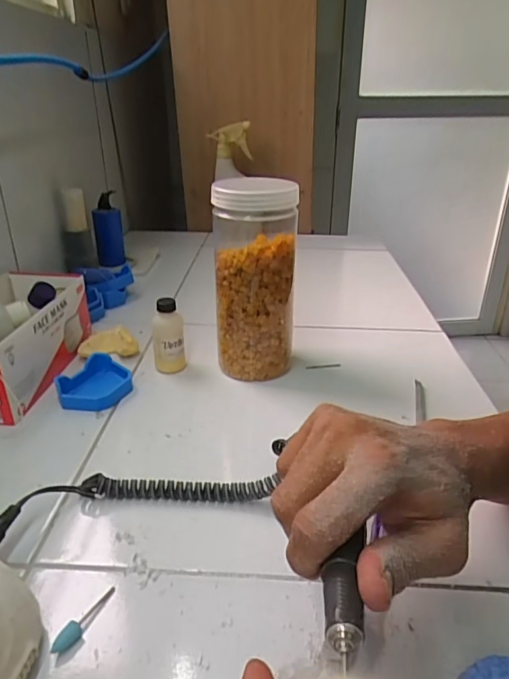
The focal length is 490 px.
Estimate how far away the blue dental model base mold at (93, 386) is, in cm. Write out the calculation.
Edges: (54, 383), (133, 383)
Physical size ≈ 8.4 cm
Apparent size = 133 - 54 = 79 px
Distance = focal length * physical size / apparent size = 490 * 8.4 / 79 = 52.1 cm
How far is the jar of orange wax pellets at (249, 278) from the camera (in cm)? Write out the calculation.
Edges: (254, 176), (254, 382)
Physical size ≈ 22.9 cm
Apparent size = 382 - 176 = 206 px
Distance = focal length * physical size / apparent size = 490 * 22.9 / 206 = 54.5 cm
